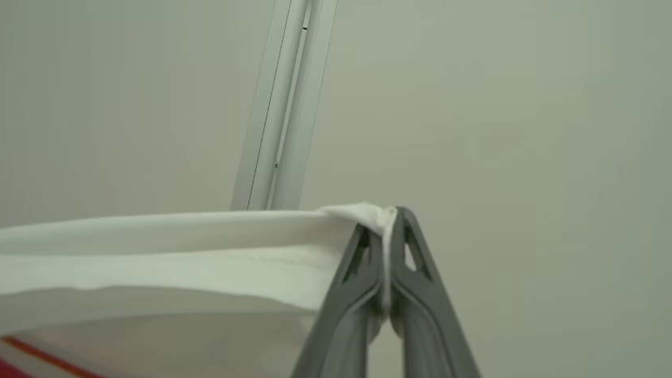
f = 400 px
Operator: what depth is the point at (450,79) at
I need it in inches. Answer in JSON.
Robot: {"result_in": 11.6}
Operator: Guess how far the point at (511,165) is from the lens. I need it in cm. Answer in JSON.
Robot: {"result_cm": 27.6}
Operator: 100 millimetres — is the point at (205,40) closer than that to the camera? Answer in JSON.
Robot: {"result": false}
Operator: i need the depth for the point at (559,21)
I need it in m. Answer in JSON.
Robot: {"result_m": 0.305}
